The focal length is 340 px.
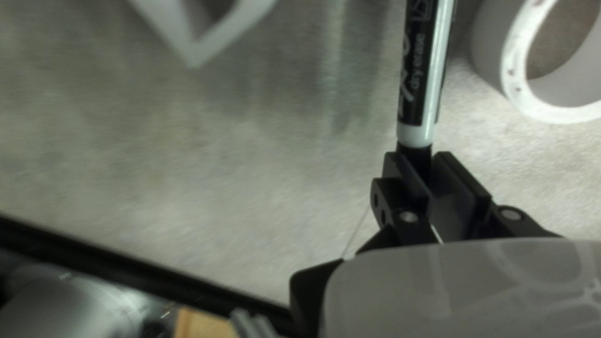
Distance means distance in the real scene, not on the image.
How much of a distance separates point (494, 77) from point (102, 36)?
181mm

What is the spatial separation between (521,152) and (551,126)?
0.019 meters

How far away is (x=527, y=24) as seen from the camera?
0.373ft

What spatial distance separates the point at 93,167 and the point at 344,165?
0.158 m

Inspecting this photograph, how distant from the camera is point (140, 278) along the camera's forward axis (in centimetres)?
25.6

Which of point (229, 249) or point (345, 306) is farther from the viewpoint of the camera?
point (229, 249)

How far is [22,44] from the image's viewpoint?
175 millimetres

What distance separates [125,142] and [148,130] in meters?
0.019

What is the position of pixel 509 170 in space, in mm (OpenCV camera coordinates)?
(118, 0, 188)

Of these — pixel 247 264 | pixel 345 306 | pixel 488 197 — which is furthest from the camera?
pixel 247 264

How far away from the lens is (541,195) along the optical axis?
0.639 ft

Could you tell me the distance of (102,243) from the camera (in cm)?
25.1

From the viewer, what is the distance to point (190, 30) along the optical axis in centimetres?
13.2

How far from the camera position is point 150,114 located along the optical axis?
190mm

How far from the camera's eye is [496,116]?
0.566 ft

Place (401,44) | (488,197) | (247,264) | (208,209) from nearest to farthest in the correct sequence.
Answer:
(488,197) < (401,44) < (208,209) < (247,264)

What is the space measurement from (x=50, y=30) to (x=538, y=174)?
0.883ft

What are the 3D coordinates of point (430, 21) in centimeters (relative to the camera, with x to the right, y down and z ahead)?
(4.8, -5.5, 12.3)

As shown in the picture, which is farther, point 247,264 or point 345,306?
point 247,264

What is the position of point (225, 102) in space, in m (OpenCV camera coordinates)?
(-0.039, -0.037, 0.182)

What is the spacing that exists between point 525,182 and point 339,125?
11.1 cm

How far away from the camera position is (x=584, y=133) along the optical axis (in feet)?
0.567

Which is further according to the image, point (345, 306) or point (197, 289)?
point (197, 289)
